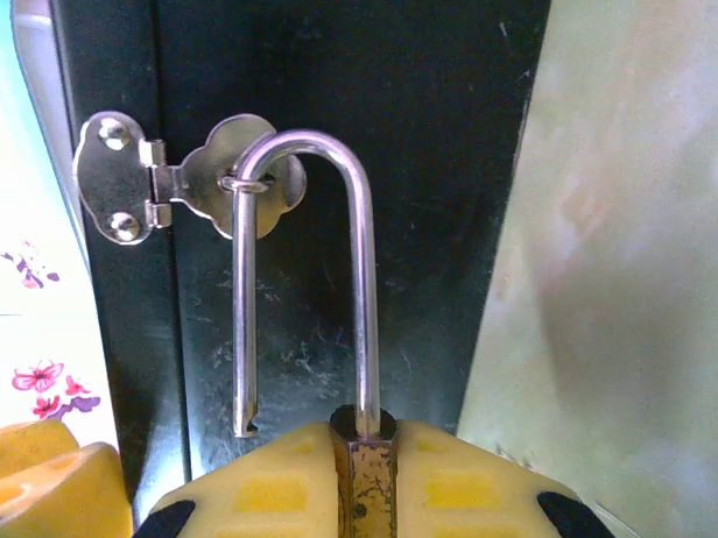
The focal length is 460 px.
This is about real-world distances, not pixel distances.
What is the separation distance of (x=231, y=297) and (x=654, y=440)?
7.5 cm

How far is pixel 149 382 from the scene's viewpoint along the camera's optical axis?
95 millimetres

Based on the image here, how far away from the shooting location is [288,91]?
7.9 cm

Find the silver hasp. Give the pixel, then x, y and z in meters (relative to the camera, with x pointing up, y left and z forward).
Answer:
(180, 183), at (0.015, 0.031, 0.079)

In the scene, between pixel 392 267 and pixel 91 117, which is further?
pixel 392 267

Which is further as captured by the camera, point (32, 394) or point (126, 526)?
point (32, 394)

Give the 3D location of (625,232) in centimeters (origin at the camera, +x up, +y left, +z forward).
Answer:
(0.6, -4.1, 6.9)

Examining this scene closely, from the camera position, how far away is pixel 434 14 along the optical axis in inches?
3.23

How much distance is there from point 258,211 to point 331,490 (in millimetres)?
49

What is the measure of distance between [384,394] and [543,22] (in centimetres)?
8.7

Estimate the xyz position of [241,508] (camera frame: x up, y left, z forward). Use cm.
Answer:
(-3.6, 1.7, 6.7)

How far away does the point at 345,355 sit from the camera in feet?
0.341

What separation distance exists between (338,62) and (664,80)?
5.0cm

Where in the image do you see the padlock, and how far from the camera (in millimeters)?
(366, 497), 75 millimeters

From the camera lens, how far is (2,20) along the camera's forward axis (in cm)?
21.2

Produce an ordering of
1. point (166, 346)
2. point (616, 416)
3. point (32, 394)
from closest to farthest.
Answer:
point (616, 416), point (166, 346), point (32, 394)

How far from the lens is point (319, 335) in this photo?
0.329 feet

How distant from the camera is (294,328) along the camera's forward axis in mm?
98

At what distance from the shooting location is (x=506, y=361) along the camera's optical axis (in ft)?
0.333
